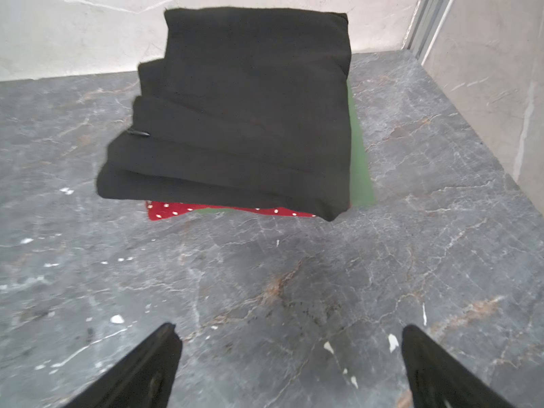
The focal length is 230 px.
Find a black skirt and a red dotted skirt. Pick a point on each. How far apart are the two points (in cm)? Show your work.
Black skirt: pixel (247, 105), depth ≈ 20.4 cm
Red dotted skirt: pixel (168, 210), depth ≈ 21.7 cm
Difference across the image ≈ 11.6 cm
Depth difference = 21.7 − 20.4 = 1.3 cm
Total distance = √(difference across the image² + depth difference²) = √(11.6² + 1.3²) = 11.7 cm
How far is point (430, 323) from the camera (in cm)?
17.4
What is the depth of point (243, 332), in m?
0.17
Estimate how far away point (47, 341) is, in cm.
16.6
